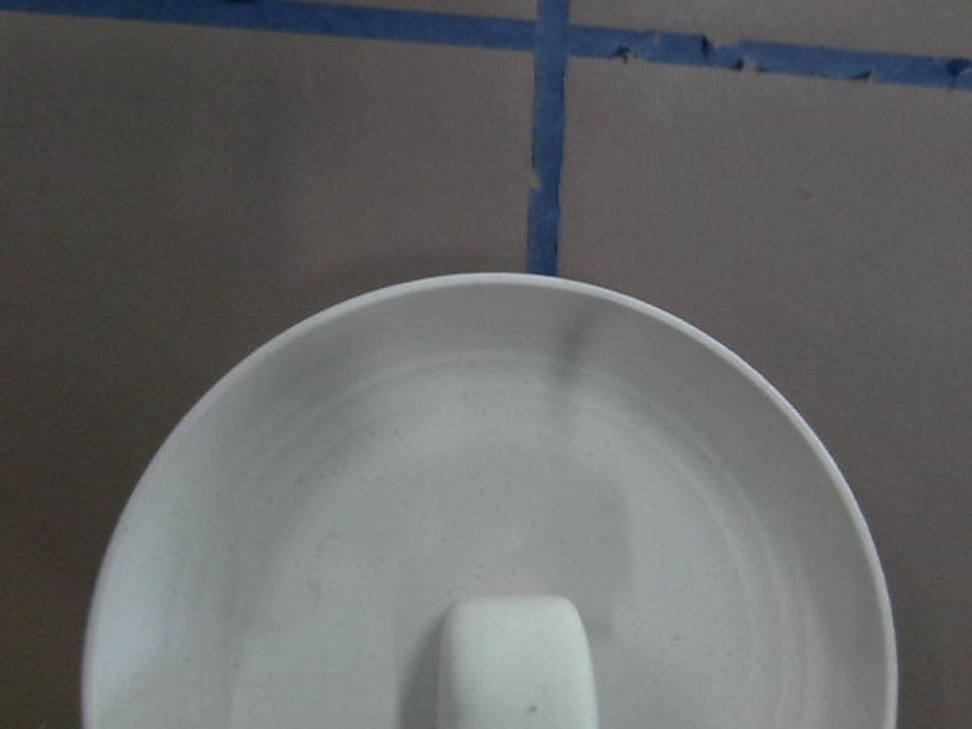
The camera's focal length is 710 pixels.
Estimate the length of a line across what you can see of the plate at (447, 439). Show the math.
Actual size ≈ 18.1 cm
Edges: (129, 501), (854, 501)
Size in pixels = 854 - 129 = 725 px
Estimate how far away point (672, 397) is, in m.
0.196
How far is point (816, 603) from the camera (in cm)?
19.1
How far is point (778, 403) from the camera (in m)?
0.184
